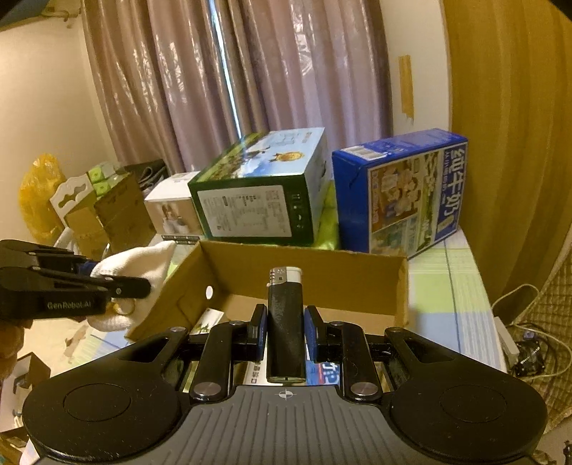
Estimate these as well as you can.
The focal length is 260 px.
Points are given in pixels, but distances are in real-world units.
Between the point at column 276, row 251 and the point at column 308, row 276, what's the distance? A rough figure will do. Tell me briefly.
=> My estimate is 6 centimetres.
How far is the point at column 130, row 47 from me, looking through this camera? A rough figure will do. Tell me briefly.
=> It's about 108 centimetres away.
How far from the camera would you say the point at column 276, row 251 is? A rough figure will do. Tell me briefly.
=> About 40 centimetres.
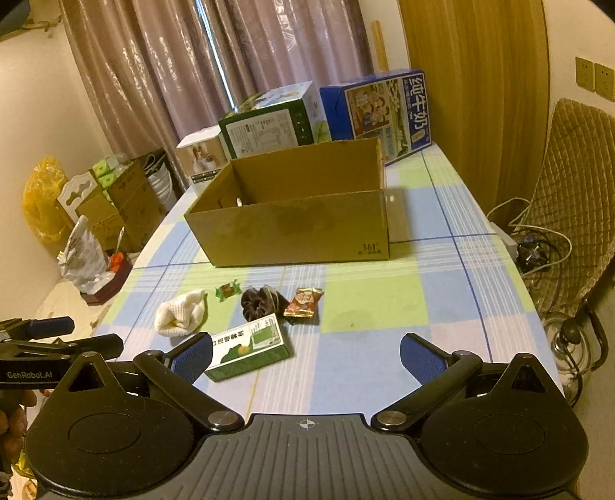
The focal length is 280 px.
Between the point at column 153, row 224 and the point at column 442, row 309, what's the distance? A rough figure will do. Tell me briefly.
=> My estimate is 155 centimetres.
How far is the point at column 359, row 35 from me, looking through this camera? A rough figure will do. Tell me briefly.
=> It's about 114 centimetres away.
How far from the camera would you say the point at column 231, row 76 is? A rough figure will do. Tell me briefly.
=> About 131 centimetres.
